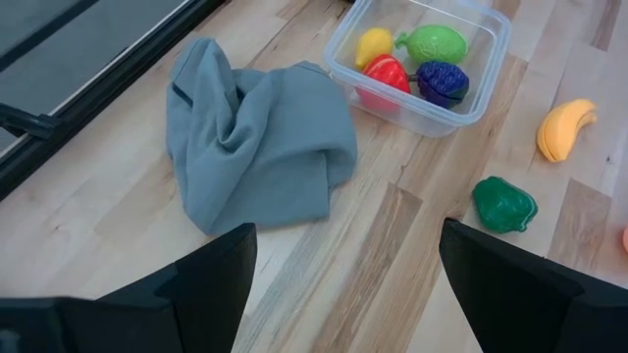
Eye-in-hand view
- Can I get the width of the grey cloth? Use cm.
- Approx. 18.5 centimetres.
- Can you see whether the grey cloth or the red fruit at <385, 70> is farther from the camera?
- The red fruit.
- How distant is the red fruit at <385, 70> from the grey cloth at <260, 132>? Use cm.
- Approx. 15.3 centimetres.
